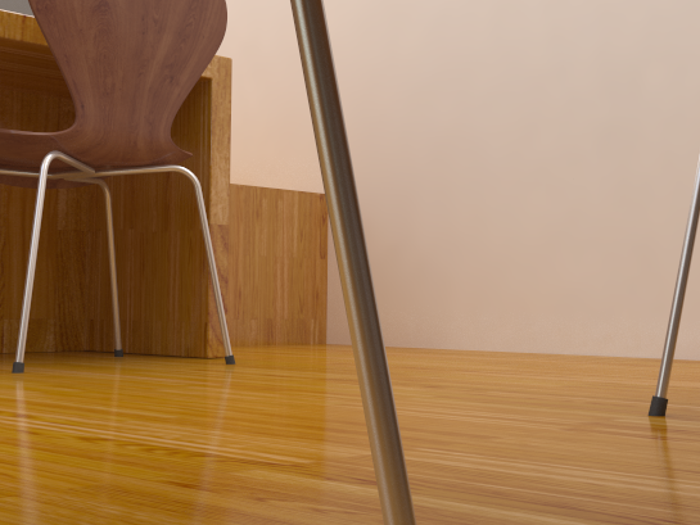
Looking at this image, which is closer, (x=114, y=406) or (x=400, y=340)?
(x=114, y=406)

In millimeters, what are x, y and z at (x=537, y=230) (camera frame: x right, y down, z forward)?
(442, -76, 2657)

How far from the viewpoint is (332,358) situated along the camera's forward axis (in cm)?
233

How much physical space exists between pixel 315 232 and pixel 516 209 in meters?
0.67

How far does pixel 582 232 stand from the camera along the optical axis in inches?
101

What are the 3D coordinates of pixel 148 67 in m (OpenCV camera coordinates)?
(-0.34, -0.34, 2.01)

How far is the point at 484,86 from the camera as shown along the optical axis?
2791 mm

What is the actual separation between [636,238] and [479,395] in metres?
1.18

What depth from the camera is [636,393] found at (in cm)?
144

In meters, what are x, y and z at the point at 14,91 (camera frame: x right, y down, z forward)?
(-0.71, -0.36, 2.52)

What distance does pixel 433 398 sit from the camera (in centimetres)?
136

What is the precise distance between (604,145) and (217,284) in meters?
0.96

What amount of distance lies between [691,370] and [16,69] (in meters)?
1.40

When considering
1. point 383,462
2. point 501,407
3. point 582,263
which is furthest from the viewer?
point 582,263

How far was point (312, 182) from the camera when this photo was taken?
3237mm

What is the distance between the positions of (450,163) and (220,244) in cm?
78

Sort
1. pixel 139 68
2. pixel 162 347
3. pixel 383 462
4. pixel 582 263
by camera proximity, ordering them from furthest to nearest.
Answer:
pixel 582 263, pixel 162 347, pixel 139 68, pixel 383 462

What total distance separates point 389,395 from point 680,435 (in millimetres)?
619

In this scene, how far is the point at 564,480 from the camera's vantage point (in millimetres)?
723

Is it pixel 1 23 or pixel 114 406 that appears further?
pixel 1 23

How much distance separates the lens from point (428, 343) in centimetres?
290

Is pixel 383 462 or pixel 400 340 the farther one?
pixel 400 340

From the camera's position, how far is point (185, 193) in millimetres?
2362
